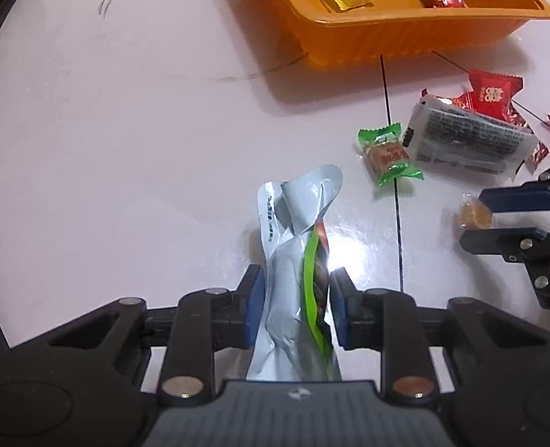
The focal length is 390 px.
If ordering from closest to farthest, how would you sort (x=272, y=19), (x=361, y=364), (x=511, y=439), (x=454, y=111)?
(x=511, y=439)
(x=361, y=364)
(x=454, y=111)
(x=272, y=19)

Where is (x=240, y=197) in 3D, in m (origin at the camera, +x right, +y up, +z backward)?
(-0.021, 0.015, -0.236)

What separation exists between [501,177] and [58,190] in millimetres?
311

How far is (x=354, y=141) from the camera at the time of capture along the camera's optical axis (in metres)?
0.260

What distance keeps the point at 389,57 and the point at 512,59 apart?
151mm

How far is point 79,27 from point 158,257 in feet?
0.766

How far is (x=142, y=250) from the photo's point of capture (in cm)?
21.8

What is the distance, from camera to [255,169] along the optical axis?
0.245 metres

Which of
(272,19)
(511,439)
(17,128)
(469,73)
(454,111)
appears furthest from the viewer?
(272,19)

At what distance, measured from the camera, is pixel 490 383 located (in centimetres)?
5.8

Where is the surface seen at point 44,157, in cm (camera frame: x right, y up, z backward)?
(-16.0, 4.1, -23.6)

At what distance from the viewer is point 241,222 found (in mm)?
230

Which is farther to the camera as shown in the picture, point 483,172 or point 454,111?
point 483,172

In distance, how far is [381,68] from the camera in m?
0.294

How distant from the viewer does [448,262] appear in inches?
9.01

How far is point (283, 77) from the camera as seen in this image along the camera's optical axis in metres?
0.279

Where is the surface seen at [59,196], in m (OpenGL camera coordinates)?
(-0.139, 0.014, -0.226)

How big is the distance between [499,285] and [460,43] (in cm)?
22.3

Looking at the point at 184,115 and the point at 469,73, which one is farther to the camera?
the point at 469,73

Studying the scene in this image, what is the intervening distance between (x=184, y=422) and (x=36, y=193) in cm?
22.7

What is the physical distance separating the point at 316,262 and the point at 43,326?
0.162 m

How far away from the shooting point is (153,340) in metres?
0.097

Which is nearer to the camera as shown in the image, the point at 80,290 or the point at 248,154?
the point at 80,290
